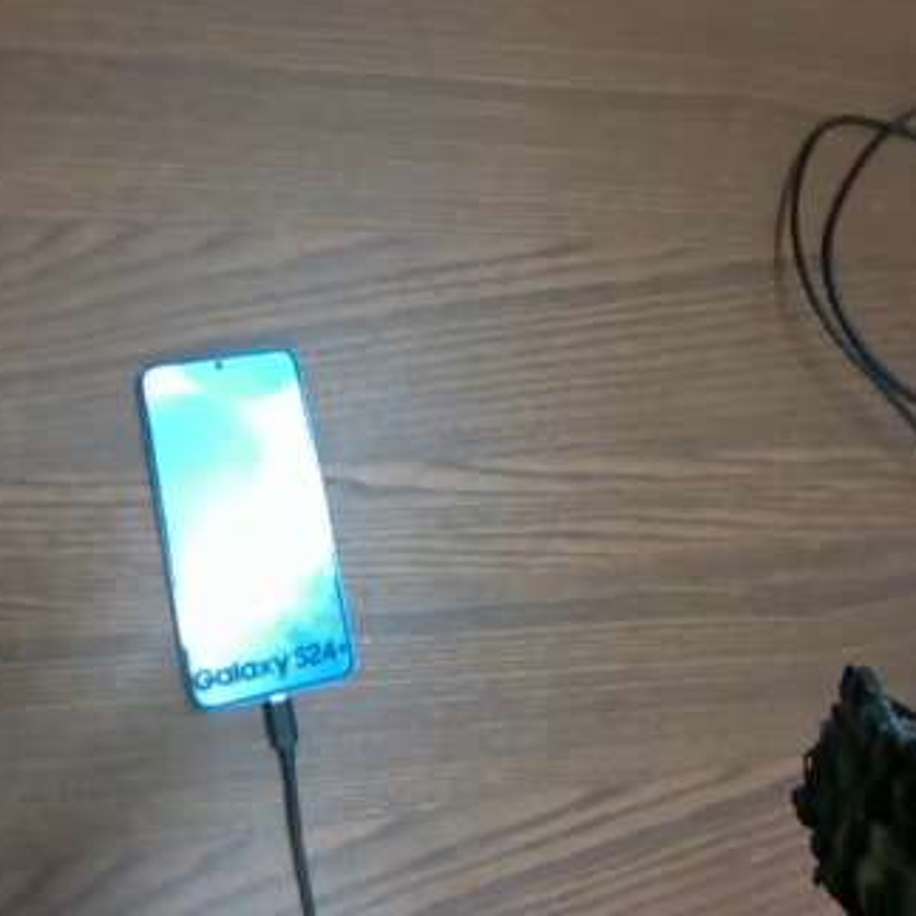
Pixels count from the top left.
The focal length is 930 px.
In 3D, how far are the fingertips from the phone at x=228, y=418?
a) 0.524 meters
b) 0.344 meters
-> b
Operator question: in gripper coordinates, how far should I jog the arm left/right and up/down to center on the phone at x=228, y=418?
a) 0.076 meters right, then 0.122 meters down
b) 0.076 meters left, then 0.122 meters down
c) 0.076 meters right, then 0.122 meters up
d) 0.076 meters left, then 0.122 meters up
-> b
